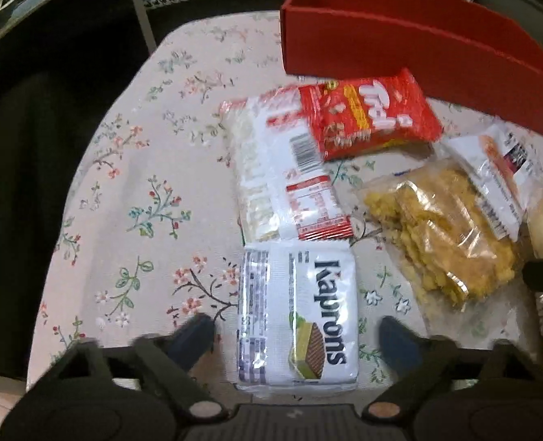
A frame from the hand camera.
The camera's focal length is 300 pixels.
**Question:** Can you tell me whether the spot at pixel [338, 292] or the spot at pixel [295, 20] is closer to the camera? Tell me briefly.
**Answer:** Looks like the spot at pixel [338, 292].

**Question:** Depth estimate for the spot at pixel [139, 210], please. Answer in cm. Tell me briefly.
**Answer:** 19.7 centimeters, roughly.

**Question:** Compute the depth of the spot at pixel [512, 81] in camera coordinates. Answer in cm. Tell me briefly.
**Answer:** Somewhere near 18.5 centimeters.

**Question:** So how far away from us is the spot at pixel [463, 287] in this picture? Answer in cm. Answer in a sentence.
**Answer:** Its depth is about 12.9 centimeters.

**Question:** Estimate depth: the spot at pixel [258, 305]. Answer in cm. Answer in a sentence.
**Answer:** That's 14.0 centimeters.

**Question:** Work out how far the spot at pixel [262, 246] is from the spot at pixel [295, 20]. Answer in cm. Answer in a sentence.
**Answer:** My estimate is 18.6 centimeters.

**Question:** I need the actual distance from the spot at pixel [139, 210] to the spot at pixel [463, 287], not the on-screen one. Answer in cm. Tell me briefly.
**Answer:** Just about 20.4 centimeters.

